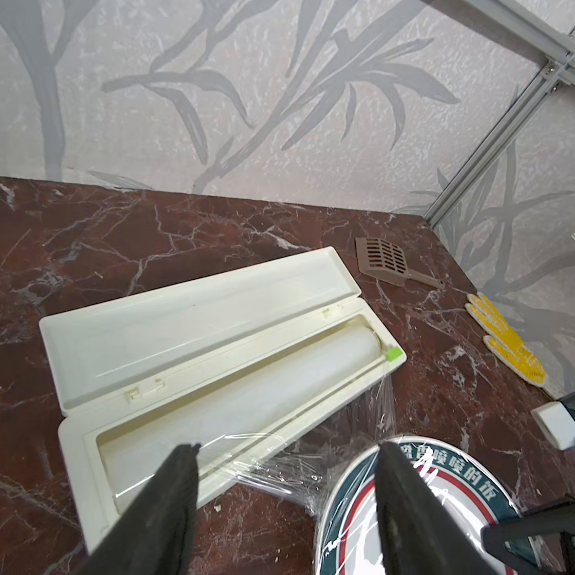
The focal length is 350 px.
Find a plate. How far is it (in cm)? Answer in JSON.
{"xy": [474, 496], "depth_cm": 30.2}
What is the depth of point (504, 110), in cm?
72.2
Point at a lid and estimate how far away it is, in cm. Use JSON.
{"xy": [303, 278], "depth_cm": 43.2}
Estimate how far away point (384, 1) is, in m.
0.482
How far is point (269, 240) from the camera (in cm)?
57.3
